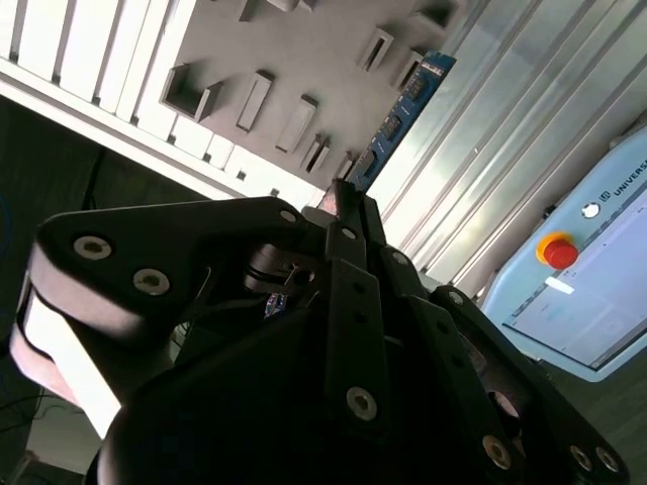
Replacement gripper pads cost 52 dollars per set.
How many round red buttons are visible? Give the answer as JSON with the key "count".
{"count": 1}

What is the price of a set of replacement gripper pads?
52 dollars

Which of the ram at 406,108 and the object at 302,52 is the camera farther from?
object at 302,52

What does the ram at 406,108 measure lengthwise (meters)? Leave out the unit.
0.065

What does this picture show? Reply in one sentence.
A black robot gripper holds a thin blue circuit board beside a grey board with raised slots on a ridged metal surface, with a light blue control panel on the right.

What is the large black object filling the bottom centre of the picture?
It is a robot gripper.

